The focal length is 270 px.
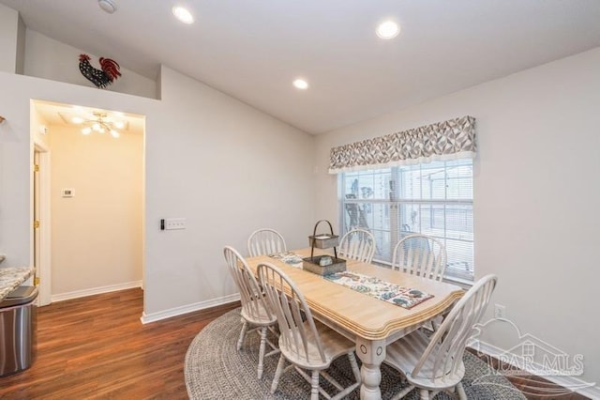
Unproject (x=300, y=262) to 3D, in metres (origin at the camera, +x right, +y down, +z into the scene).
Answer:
(0.00, 0.60, 2.59)

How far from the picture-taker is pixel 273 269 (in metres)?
1.61

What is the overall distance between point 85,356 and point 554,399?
3.65 m

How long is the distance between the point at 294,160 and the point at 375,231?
1655 millimetres

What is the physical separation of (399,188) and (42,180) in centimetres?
439

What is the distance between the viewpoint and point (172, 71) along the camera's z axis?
3.18 m

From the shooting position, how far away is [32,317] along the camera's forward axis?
2.30 meters

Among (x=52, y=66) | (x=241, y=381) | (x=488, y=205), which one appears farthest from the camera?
(x=52, y=66)

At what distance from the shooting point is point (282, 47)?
2.41 m

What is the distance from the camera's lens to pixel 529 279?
6.96 ft

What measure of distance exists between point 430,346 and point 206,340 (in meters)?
2.09

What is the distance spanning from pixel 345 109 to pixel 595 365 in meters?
3.07

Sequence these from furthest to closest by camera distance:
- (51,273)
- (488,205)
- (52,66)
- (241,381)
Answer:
(51,273) → (52,66) → (488,205) → (241,381)

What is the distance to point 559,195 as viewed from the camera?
196 cm

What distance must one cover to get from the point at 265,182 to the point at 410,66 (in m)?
2.35

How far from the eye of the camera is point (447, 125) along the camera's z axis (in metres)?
2.55

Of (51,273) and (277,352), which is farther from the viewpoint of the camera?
(51,273)

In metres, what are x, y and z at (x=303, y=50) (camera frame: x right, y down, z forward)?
(0.03, -1.33, 2.39)

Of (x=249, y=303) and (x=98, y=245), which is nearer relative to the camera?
(x=249, y=303)

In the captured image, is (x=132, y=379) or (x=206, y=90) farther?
(x=206, y=90)

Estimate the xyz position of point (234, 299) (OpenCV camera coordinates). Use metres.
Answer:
(-0.88, 1.34, 3.62)

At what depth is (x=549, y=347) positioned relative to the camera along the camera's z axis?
2.02 m

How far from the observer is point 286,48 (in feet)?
7.90
